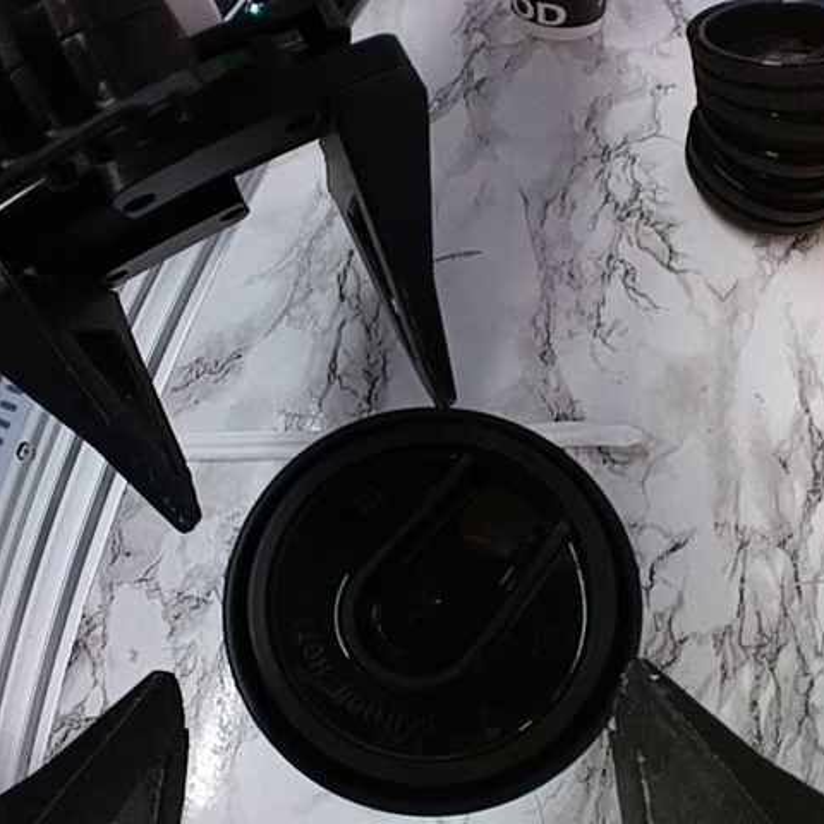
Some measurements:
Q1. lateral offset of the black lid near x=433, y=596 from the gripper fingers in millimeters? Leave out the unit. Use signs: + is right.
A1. 6

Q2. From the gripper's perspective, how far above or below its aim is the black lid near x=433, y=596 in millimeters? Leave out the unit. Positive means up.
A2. 8

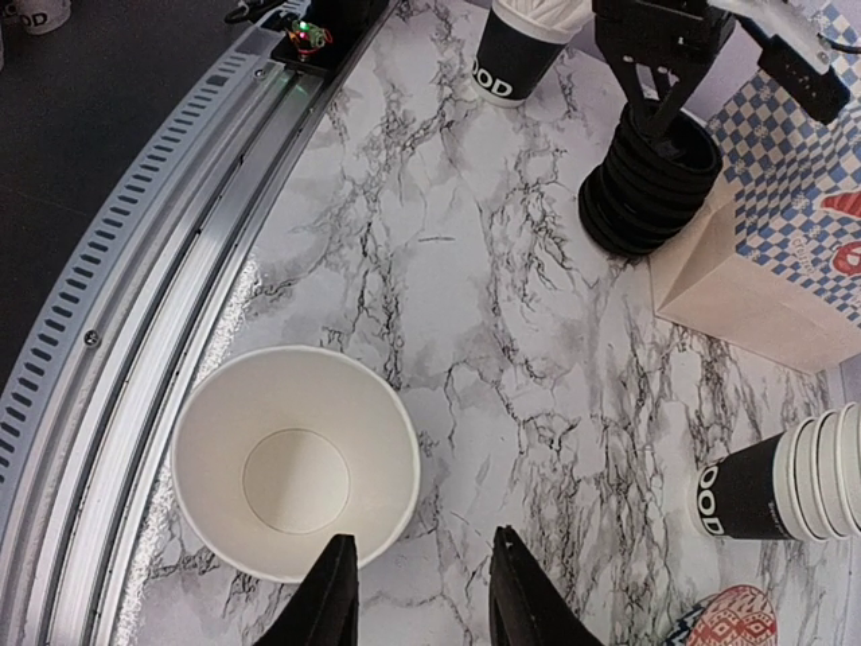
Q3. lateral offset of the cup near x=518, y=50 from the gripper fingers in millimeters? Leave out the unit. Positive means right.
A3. 91

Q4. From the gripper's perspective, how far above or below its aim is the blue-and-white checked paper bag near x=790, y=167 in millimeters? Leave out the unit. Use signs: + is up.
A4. 78

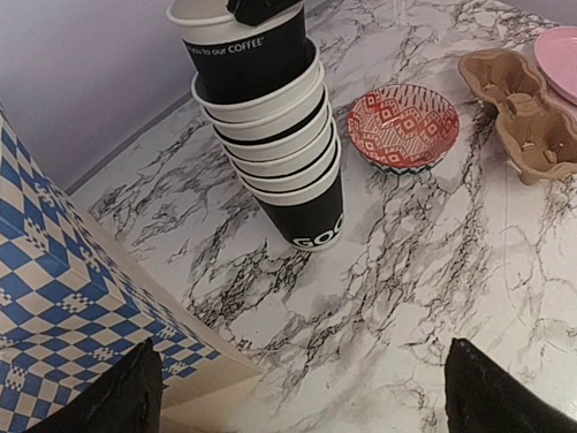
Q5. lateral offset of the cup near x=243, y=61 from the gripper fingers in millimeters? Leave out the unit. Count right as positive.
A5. -32

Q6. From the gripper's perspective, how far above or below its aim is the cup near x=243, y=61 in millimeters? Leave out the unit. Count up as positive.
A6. 52

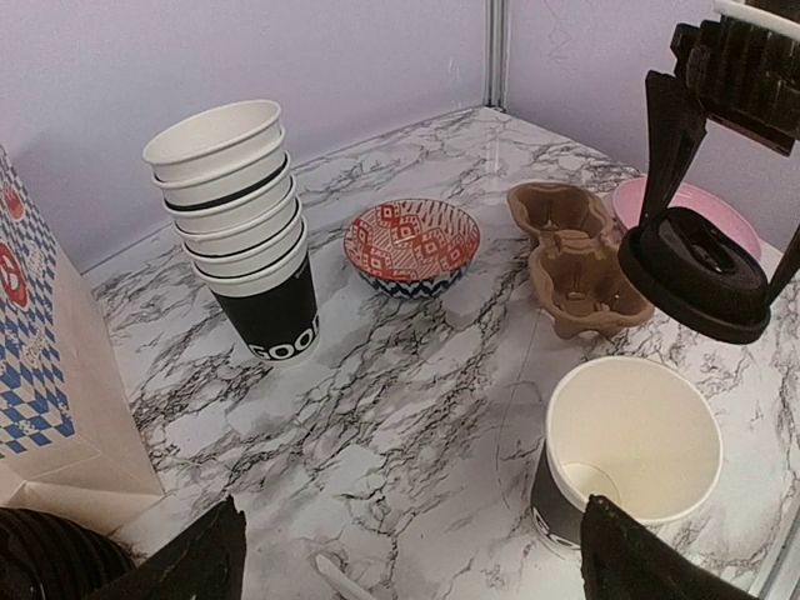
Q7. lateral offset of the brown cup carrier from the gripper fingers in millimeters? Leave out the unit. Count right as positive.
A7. 160

